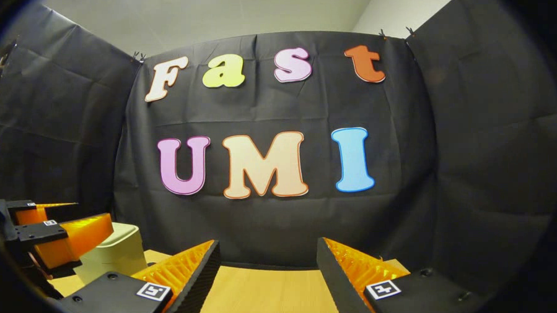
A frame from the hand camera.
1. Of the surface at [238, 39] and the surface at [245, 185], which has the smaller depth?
That would be the surface at [245, 185].
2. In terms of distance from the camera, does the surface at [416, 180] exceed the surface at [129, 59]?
Nope.
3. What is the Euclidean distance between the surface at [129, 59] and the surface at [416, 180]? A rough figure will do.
Roughly 1966 mm.
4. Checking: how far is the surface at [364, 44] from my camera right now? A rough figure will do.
About 987 mm.
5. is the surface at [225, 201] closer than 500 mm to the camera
Nope.
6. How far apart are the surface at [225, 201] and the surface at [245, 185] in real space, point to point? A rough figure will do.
The distance is about 120 mm.
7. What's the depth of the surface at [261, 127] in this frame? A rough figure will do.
900 mm, roughly.
